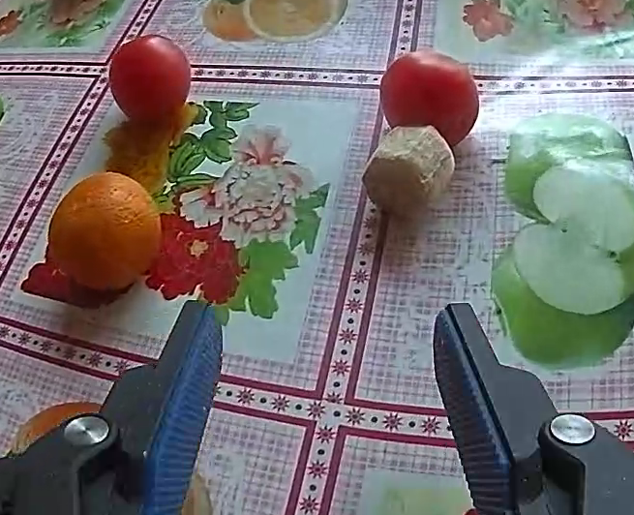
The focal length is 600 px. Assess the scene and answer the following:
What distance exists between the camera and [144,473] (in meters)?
0.08

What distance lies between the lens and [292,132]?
204 millimetres

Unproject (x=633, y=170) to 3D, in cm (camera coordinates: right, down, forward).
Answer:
(9.6, -2.3, 16.1)

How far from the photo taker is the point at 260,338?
6.43 inches

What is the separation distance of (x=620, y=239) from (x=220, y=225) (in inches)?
4.76

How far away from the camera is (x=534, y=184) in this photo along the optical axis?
0.559ft

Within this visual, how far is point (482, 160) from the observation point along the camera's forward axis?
18.2cm

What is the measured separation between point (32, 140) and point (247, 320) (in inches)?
5.05

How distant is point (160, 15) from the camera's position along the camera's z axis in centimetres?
25.3

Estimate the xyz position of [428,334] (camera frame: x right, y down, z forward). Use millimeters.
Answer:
(29, 21, 156)

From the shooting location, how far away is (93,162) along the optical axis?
21.0 cm

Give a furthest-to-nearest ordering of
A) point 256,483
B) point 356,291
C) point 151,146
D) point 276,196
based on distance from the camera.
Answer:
point 151,146
point 276,196
point 356,291
point 256,483

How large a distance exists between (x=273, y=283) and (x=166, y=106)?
0.260 feet

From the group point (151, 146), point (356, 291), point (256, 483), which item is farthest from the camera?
point (151, 146)

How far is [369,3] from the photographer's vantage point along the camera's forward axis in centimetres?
23.1

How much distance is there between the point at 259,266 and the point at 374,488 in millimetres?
73

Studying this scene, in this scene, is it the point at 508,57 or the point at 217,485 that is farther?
the point at 508,57

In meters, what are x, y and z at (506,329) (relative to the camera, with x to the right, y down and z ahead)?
(0.049, 0.020, 0.151)

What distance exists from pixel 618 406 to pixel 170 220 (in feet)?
0.47

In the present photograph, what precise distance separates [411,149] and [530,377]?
83mm

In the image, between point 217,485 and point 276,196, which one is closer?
point 217,485

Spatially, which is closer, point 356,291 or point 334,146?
point 356,291

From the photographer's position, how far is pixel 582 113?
0.594 ft
